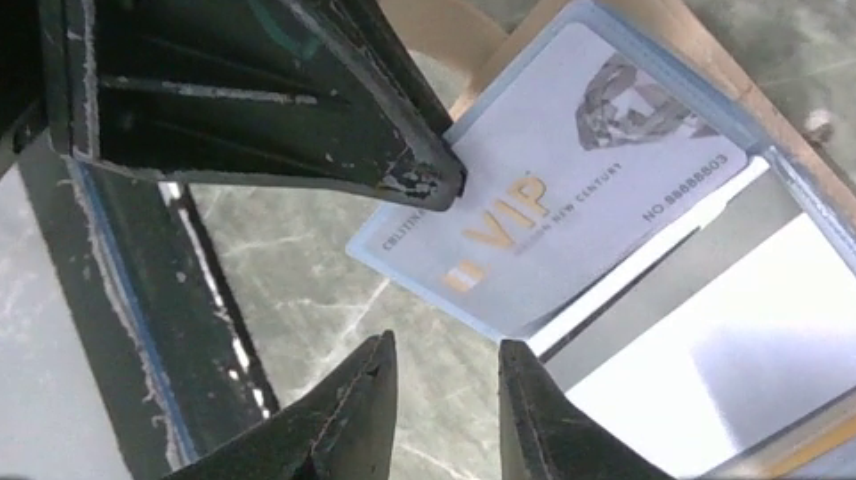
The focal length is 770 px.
What distance is the white credit card located at x=593, y=157 from the camera at, in meters? Return JSON. -> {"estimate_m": 0.177}
Looking at the image, how far left or right of the fingertips is the white credit card located at x=593, y=157, in meters? Return JSON. Use signs: + is right. -> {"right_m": 0.033}
